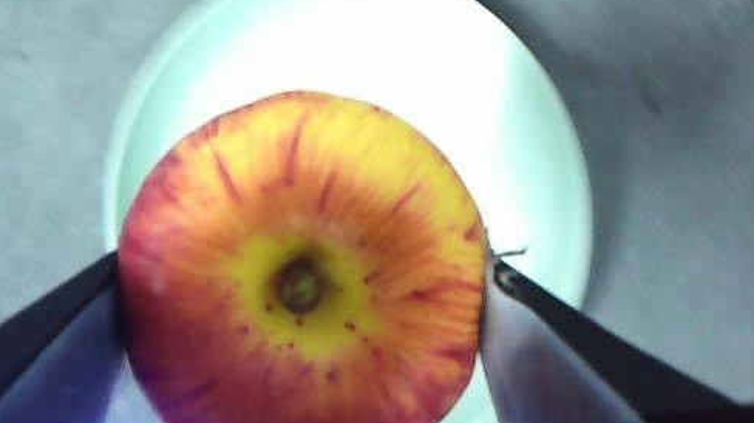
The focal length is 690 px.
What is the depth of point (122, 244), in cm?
12.2
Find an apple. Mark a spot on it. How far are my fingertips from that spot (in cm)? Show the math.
Where the fingertips would meet: at (305, 269), depth: about 13.4 cm
Apple: at (302, 246), depth: about 11.8 cm
Forward = object depth - fingertip depth = 11.8 - 13.4 = -1.6 cm
Right of the fingertips: about -0.1 cm
Down from the fingertips: about -0.7 cm
Straight-line distance = sqrt(forward^2 + right^2 + down^2) = sqrt((-1.6)^2 + (-0.1)^2 + (-0.7)^2) = 1.7 cm
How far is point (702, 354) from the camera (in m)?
0.25
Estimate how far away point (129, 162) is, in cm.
31.7
